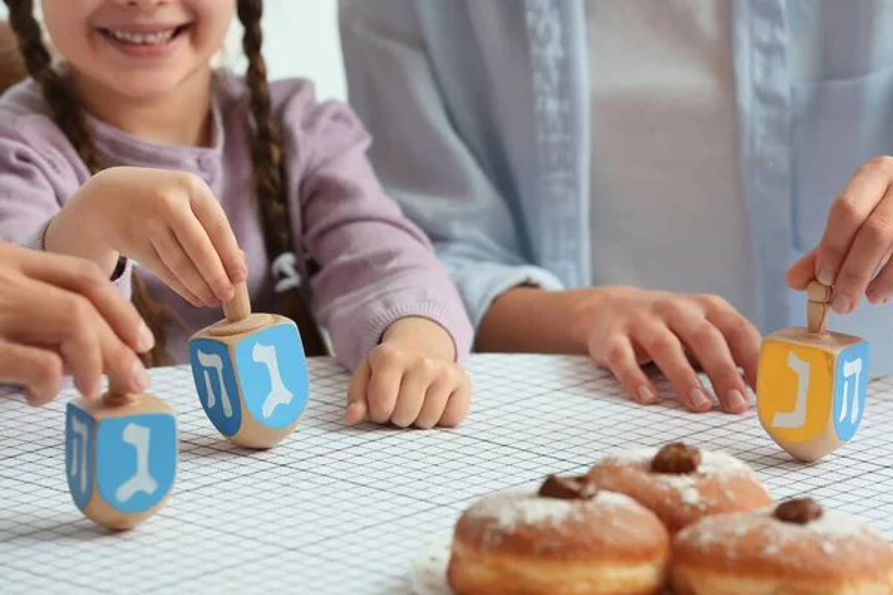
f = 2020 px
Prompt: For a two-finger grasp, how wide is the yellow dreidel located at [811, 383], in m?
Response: 0.055 metres

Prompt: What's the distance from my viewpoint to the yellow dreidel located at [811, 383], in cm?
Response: 101.7 centimetres

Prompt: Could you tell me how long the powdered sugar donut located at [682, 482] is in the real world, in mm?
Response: 80 millimetres

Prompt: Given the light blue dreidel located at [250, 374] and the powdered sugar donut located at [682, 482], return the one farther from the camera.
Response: the light blue dreidel

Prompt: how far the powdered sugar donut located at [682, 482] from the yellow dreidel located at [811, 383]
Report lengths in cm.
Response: 15.6 centimetres

